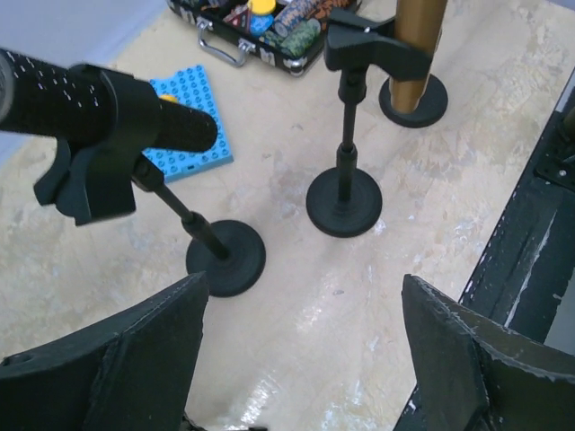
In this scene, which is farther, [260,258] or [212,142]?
[260,258]

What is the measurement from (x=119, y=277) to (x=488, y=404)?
22.12 inches

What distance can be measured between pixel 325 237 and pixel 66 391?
1.592 feet

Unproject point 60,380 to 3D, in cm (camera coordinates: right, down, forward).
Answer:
(-3.7, 2.7, 6.7)

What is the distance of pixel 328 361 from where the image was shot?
48.2cm

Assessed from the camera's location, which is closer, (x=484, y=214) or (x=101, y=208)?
(x=101, y=208)

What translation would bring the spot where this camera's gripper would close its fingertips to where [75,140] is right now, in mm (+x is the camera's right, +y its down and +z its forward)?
(-128, -69, 86)

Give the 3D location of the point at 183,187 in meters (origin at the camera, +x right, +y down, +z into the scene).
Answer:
(-0.155, -0.043, 0.602)

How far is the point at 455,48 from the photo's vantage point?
2.133ft

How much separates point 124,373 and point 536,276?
541mm

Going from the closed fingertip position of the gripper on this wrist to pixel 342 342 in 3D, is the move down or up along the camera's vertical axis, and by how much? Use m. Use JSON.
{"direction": "down", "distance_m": 0.137}

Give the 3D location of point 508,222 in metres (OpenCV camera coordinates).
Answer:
(0.314, 0.009, 0.518)

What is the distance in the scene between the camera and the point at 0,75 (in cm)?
17.5

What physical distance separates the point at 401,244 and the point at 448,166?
148 millimetres

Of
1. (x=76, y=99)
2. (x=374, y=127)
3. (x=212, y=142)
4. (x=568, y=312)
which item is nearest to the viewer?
(x=76, y=99)

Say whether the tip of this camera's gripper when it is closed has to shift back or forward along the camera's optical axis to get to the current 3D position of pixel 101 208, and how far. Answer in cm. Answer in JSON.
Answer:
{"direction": "forward", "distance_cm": 11.1}

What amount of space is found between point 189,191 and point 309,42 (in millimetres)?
314

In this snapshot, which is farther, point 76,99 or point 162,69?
point 162,69

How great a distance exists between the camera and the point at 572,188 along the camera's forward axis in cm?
51.7

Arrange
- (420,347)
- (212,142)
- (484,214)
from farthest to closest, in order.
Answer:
(484,214) > (212,142) > (420,347)

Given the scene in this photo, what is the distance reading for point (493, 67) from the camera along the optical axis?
24.64 inches

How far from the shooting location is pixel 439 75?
0.630 m

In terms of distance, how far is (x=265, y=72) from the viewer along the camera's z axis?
2.205ft

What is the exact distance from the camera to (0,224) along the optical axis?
24.19 inches

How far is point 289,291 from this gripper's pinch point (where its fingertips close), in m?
0.382

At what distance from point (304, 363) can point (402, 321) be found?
5.39 inches

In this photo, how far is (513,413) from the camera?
60 mm
